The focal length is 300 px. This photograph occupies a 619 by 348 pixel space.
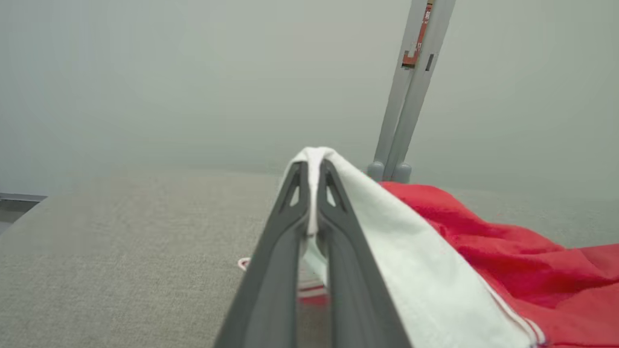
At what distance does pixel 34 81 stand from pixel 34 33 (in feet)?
0.343

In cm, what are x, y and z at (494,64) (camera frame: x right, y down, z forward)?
(37.9, -22.3, 58.6)

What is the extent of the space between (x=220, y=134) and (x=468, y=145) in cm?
57.6

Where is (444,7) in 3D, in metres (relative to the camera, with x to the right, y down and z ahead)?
(0.252, -0.311, 0.527)

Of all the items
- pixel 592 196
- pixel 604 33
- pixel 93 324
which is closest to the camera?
pixel 93 324

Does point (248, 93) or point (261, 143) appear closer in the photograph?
point (248, 93)

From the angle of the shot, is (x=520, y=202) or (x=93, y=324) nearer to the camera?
(x=93, y=324)

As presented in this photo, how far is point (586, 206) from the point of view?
428mm

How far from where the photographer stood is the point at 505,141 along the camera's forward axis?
0.688 meters

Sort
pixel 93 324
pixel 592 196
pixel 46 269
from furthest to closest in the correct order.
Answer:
1. pixel 592 196
2. pixel 46 269
3. pixel 93 324

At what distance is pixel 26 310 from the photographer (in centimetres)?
22.4

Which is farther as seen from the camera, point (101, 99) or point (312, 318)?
point (101, 99)

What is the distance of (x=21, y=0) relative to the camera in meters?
0.483

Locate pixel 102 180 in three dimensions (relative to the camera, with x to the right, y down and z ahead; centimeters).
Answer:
(-26.9, 0.8, 37.4)

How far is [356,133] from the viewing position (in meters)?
0.665

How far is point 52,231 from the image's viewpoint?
29.4 centimetres

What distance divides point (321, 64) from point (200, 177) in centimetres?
33.8

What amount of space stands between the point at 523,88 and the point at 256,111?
0.575 meters

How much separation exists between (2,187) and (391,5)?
1.023 m

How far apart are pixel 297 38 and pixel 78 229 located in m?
0.459

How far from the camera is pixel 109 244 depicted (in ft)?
0.921

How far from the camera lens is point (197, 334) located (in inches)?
8.70

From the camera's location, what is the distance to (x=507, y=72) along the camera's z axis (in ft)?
1.956
